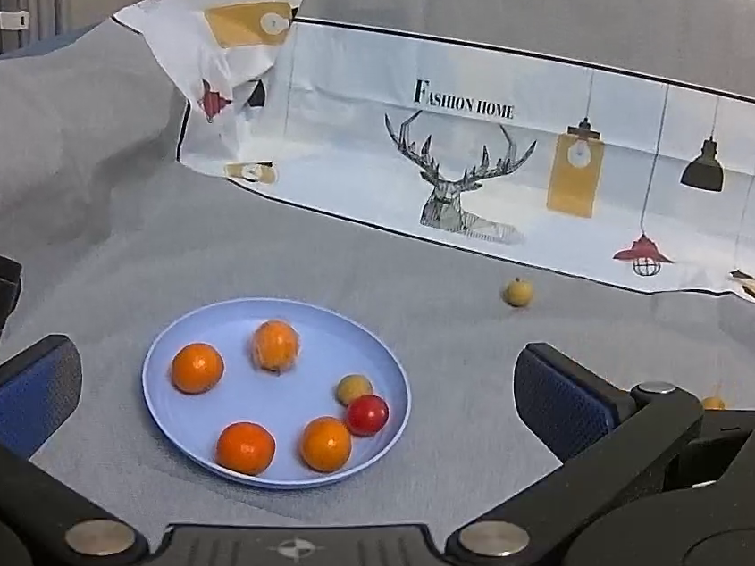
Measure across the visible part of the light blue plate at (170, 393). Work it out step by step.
Physical size ~ 19.7 cm
Opposite edges: (141, 370), (408, 418)
Apparent size = sqrt((408 - 141)**2 + (418 - 370)**2) = 271 px
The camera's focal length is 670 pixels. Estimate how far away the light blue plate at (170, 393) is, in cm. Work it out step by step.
Depth = focal length * physical size / apparent size = 670 * 19.7 / 271 = 48.7 cm
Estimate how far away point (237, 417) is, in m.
0.460
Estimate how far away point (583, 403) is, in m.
0.096
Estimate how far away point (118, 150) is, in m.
0.620
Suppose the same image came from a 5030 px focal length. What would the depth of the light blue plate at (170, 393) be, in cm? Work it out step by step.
Depth = focal length * physical size / apparent size = 5030 * 19.7 / 271 = 365.6 cm
